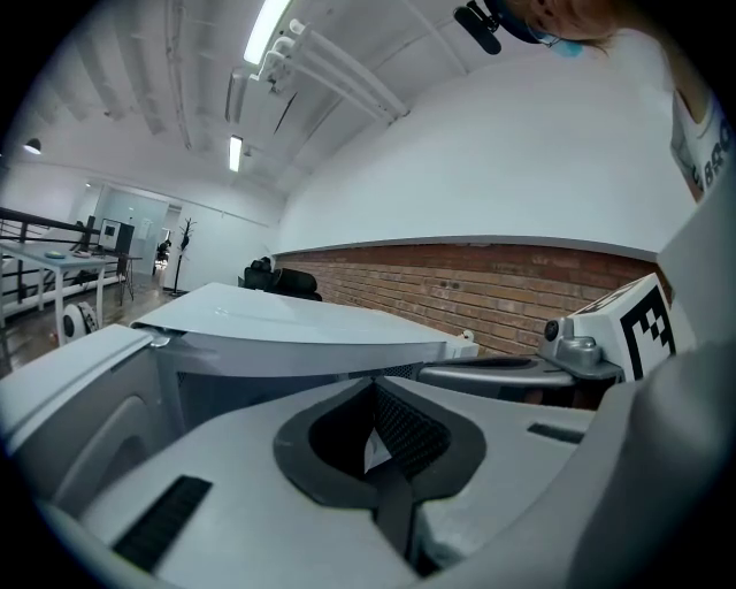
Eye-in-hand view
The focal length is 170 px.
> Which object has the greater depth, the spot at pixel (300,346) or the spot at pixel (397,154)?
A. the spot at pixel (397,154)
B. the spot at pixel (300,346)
A
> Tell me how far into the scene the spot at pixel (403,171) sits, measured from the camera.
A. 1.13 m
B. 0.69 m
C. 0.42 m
A
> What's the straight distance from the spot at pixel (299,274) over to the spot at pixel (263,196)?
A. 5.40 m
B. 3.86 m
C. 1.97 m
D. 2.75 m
B
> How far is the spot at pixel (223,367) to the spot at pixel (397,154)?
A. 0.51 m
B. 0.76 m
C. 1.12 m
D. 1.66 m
D
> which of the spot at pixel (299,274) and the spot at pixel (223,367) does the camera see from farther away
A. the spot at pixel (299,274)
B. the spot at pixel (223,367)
A
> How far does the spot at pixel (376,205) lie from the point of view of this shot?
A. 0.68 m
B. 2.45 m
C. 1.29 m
C
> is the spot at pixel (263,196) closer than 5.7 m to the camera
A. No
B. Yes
B
